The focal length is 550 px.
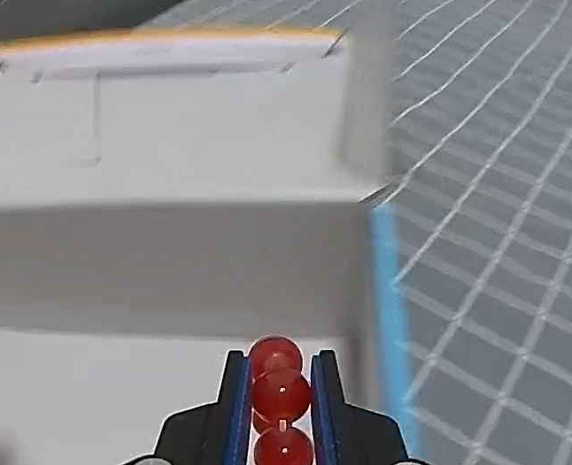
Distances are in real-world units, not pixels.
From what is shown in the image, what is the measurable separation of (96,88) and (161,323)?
249 millimetres

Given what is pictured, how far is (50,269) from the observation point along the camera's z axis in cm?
29.2

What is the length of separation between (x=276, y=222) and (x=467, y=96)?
1.266 feet

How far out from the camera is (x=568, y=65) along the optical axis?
2.001 ft

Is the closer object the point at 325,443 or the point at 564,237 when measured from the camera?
the point at 325,443

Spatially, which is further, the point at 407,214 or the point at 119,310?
the point at 407,214

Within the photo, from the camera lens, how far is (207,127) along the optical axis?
18.48 inches

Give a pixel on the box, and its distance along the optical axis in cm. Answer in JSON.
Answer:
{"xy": [113, 208], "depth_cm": 25.5}

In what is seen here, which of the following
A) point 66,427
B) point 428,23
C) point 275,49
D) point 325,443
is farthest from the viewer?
point 428,23

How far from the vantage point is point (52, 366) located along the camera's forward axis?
1.073 feet

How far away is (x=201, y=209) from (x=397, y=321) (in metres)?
0.11

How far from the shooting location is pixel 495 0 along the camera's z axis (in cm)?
74.2

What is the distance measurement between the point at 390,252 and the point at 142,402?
0.18 m

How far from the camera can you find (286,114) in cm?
46.6

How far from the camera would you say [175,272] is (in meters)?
0.29

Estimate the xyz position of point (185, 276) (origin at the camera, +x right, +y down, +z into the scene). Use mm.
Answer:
(-54, 24, 292)

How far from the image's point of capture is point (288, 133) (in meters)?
0.47

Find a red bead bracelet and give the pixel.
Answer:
(282, 438)

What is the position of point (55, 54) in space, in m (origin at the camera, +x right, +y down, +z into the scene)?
(-0.214, -0.165, 0.456)
